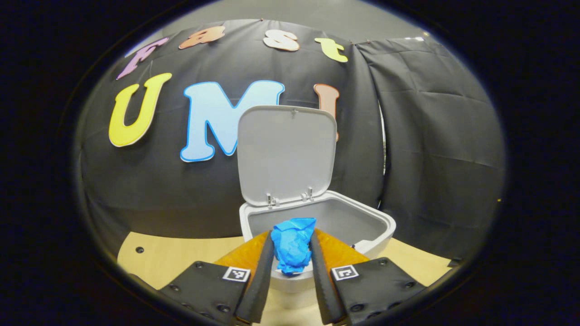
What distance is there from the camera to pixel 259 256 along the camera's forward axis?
0.09 m

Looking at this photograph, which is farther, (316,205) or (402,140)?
(402,140)

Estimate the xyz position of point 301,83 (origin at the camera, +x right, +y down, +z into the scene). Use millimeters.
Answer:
(50, -407, 538)

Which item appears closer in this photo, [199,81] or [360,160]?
[199,81]

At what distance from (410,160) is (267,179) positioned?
75.1 cm

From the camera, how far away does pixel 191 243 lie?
399 mm

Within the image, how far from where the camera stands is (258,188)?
0.28 meters

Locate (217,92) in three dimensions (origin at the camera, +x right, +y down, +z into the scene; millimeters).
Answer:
(-261, -299, 409)

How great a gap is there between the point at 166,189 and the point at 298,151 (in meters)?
0.48

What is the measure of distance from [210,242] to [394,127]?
1.14 metres

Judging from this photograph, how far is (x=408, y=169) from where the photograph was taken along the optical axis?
58.6 cm

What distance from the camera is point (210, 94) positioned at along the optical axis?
39.9cm

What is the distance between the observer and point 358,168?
2.336ft

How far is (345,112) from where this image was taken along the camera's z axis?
661 mm

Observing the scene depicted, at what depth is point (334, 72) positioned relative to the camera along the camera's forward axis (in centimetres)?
60.3

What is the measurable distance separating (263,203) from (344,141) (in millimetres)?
547

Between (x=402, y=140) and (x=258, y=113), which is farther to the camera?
(x=402, y=140)

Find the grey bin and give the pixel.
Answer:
(378, 225)

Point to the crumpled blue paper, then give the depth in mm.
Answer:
[292, 246], 110 mm
